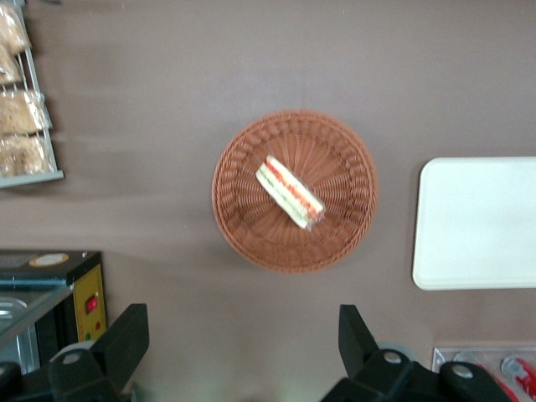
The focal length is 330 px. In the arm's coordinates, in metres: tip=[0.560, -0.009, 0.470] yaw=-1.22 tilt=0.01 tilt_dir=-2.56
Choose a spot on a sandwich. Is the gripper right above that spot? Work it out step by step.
Sandwich: pixel (291, 192)
Going straight down, the gripper lands at: (261, 190)
Error right in the picture ≈ 0.049 m
Error up in the picture ≈ 0.008 m
Picture right, in the arm's axes = (cos(yaw), sin(yaw)) = (cos(-1.22), sin(-1.22)) = (0.344, -0.939)
Picture up, in the arm's axes = (-sin(yaw), cos(yaw)) = (0.939, 0.344)
Move = error right · picture right + error up · picture up = 0.049 · (0.344, -0.939) + 0.008 · (0.939, 0.344) = (0.024, -0.043) m
Target = tip + move = (0.560, -0.009) + (0.024, -0.043) = (0.584, -0.052) m
Distance to move = √(0.024² + (-0.043)²) = 0.049 m
Lined up (within 0.02 m)? 0.049 ≥ 0.02, so no
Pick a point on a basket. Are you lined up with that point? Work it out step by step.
Basket: pixel (243, 239)
Going straight down, the gripper lands at: (261, 190)
Error right in the picture ≈ -0.037 m
Error up in the picture ≈ -0.089 m
Picture right, in the arm's axes = (cos(yaw), sin(yaw)) = (cos(-1.22), sin(-1.22)) = (0.344, -0.939)
Picture up, in the arm's axes = (-sin(yaw), cos(yaw)) = (0.939, 0.344)
Move = error right · picture right + error up · picture up = -0.037 · (0.344, -0.939) + (-0.089) · (0.939, 0.344) = (-0.096, 0.004) m
Target = tip + move = (0.560, -0.009) + (-0.096, 0.004) = (0.464, -0.005) m
Distance to move = √((-0.096)² + 0.004²) = 0.096 m
Lined up (within 0.02 m)? 0.096 ≥ 0.02, so no
